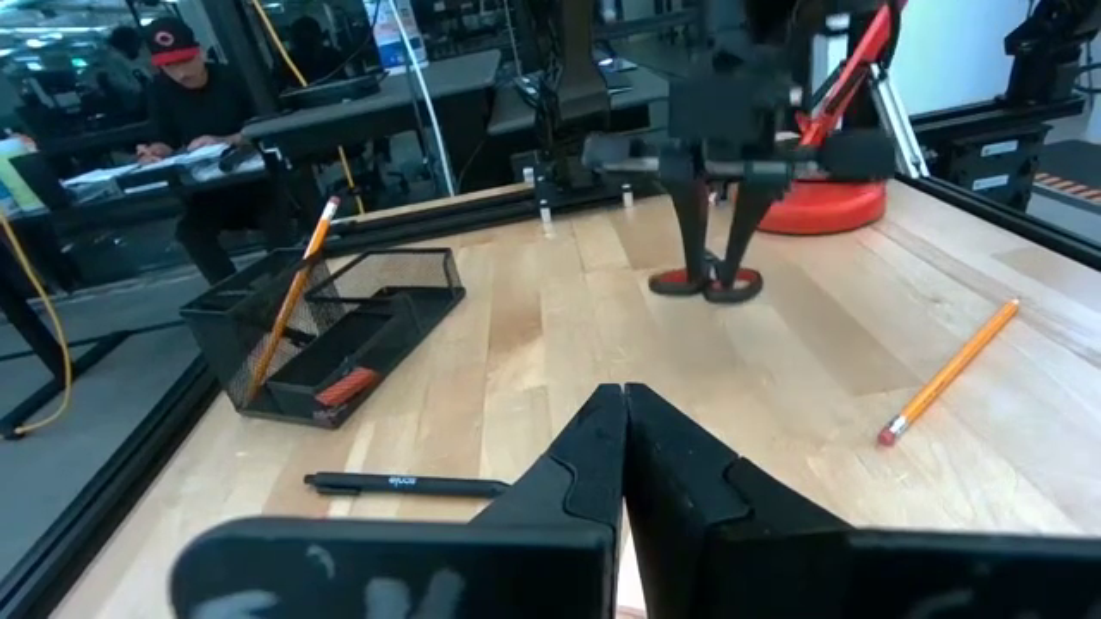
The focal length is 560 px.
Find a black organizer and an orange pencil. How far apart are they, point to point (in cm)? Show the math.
Black organizer: pixel (372, 306), depth ~ 48.7 cm
Orange pencil: pixel (931, 392), depth ~ 32.8 cm
Gap in the image plane ~ 38.8 cm
Depth gap = 48.7 - 32.8 = 15.9 cm
Distance = sqrt(gap in the image plane**2 + depth gap**2) = sqrt(38.8**2 + 15.9**2) = 41.9 cm
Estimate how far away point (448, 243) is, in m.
0.705
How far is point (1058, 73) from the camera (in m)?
0.690
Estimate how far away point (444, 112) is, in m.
0.971
